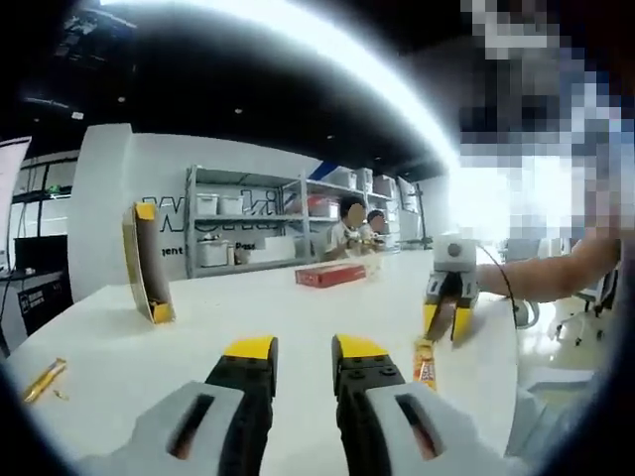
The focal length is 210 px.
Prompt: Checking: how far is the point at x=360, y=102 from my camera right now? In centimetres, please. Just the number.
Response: 248.4

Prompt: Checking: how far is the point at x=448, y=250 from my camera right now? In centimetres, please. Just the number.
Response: 29.0

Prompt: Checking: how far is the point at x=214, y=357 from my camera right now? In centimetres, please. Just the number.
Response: 25.7

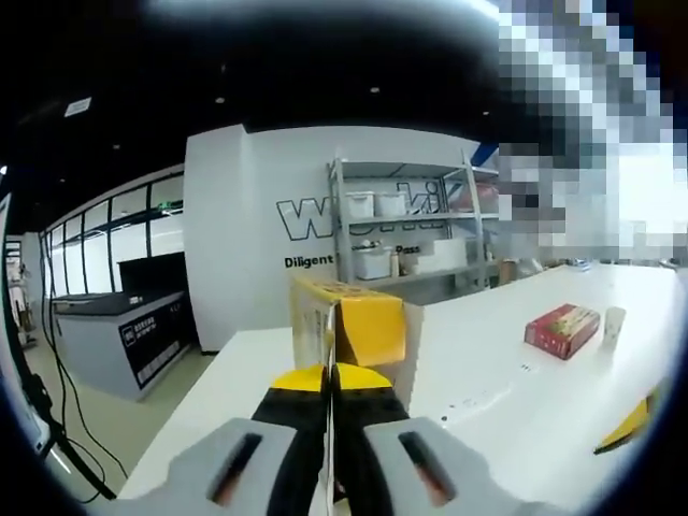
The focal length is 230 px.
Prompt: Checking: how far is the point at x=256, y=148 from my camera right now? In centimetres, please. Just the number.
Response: 229.5

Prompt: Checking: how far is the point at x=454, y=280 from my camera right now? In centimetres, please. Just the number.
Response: 248.7

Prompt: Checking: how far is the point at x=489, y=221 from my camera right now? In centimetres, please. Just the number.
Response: 244.2

